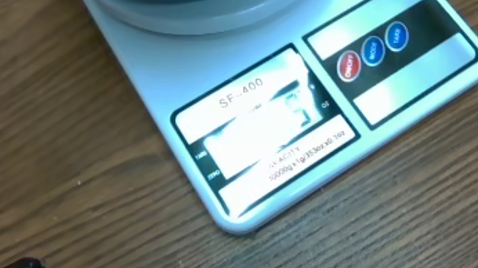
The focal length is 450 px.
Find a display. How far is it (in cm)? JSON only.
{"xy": [263, 127], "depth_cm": 20.2}
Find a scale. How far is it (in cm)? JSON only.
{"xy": [288, 71], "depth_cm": 21.1}
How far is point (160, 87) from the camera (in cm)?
21.0
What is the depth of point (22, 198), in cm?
21.5
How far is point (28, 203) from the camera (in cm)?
21.4
